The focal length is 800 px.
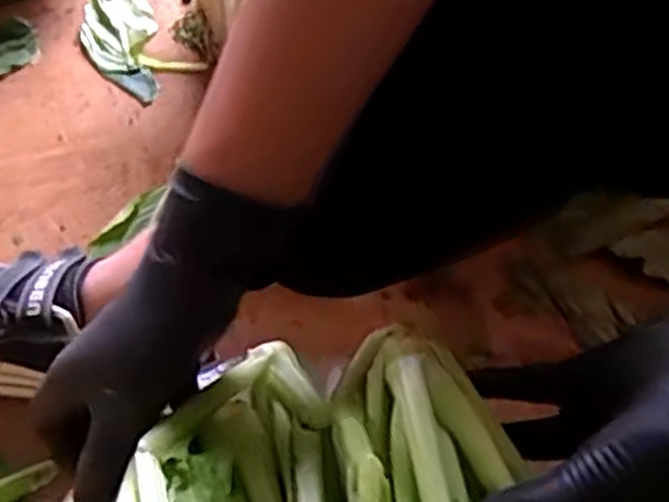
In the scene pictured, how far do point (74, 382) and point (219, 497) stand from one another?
8.2cm

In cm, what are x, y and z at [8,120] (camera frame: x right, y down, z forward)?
(-32.4, -13.0, 75.2)

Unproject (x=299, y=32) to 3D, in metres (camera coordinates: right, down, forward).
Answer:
(-0.014, -0.085, 0.308)

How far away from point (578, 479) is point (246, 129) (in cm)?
17.5

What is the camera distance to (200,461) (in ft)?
1.093

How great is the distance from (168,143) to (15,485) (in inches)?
13.75

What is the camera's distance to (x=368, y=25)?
31.8 centimetres

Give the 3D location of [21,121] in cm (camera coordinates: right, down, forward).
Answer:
(-31.0, -12.8, 75.2)

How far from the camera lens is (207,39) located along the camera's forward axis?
2.755ft

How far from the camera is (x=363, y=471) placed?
0.293 m

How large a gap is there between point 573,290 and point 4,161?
51.7 centimetres

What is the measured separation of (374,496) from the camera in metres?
0.290

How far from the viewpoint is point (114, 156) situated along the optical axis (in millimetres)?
733

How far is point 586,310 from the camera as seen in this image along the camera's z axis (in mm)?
697

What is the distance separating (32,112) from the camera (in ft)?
2.508

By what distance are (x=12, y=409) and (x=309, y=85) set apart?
0.400m

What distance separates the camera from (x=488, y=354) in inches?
25.84
